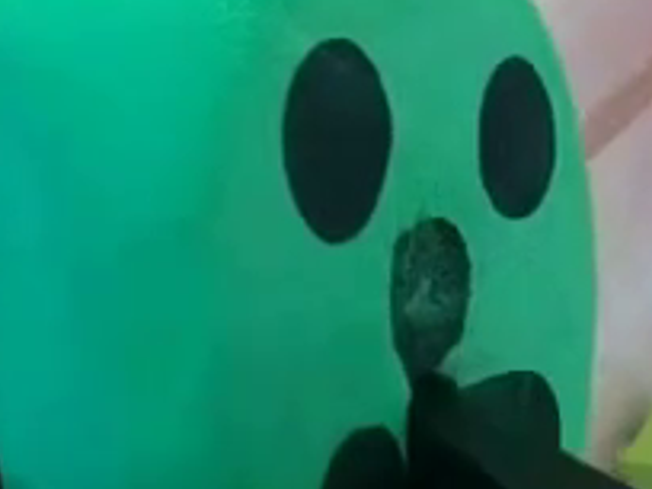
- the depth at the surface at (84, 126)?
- That's 7.7 centimeters.
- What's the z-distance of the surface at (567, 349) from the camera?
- Roughly 11.9 centimeters.
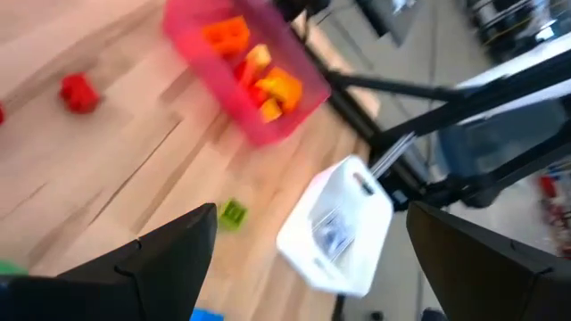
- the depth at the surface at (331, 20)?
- That's 255.2 centimeters.
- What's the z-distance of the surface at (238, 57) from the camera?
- Roughly 49.7 centimeters.
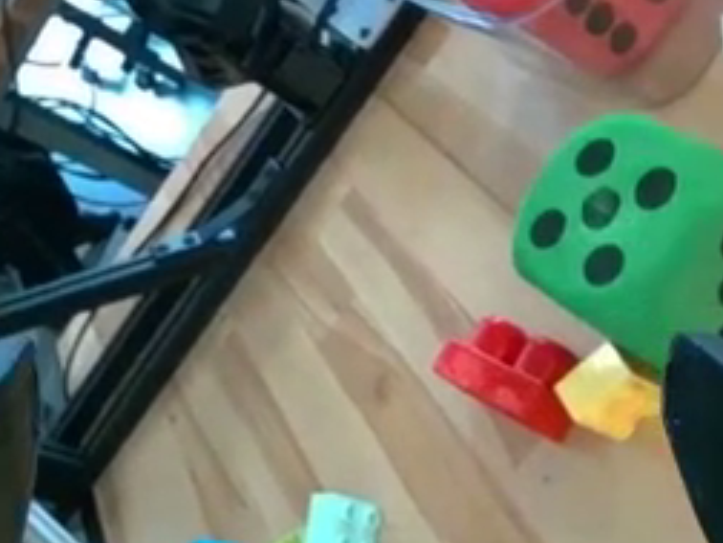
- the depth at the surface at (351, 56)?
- That's 63.5 centimeters.
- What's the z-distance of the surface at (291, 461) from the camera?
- Roughly 56.5 centimeters.
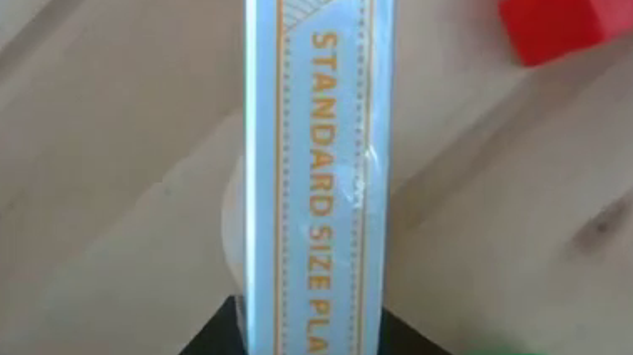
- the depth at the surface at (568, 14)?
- That's 12.5 centimeters.
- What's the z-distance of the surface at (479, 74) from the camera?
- Roughly 14.9 centimeters.
